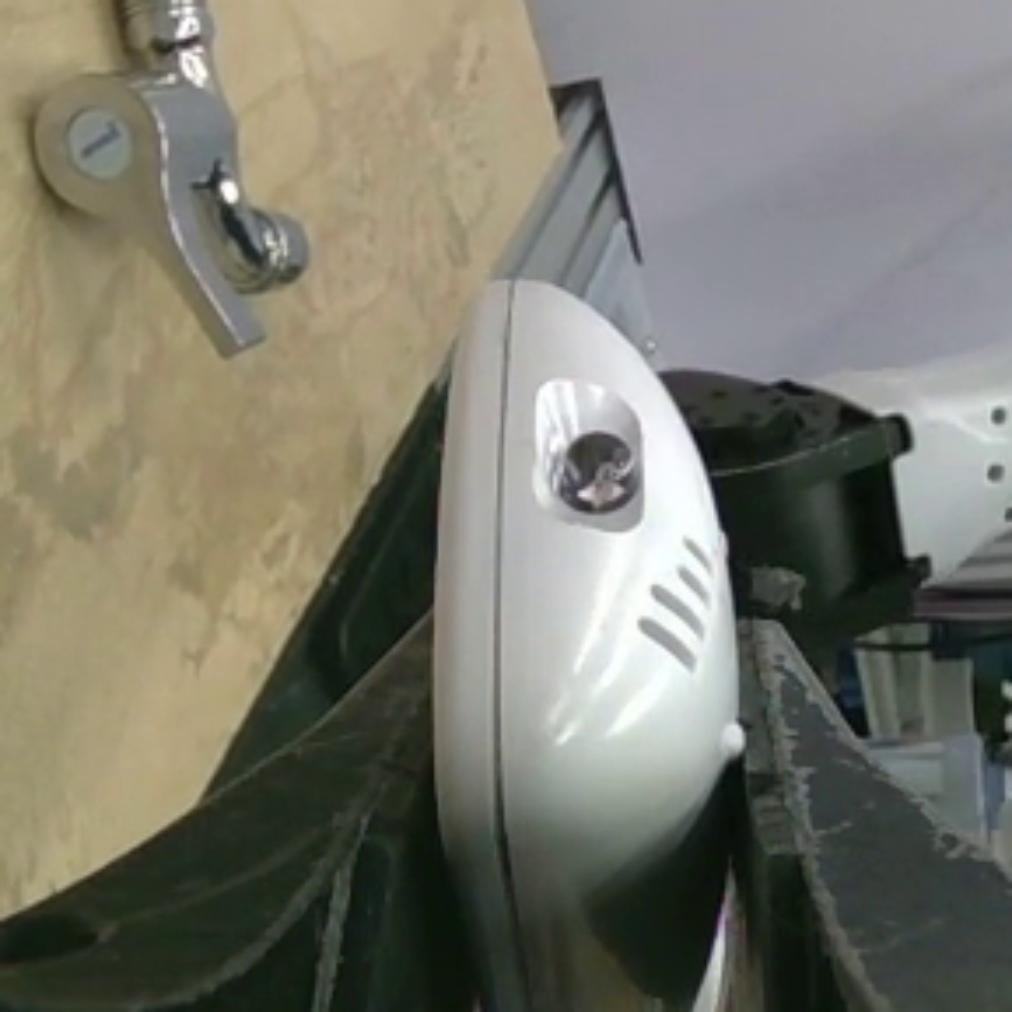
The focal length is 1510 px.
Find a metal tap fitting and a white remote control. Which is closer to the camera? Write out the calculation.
Metal tap fitting: pixel (169, 190), depth ≈ 31.8 cm
White remote control: pixel (576, 558), depth ≈ 9.3 cm
Depths: 9.3 < 31.8
Closer: white remote control
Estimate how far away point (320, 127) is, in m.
0.451
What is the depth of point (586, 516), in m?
0.095
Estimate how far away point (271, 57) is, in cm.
42.5
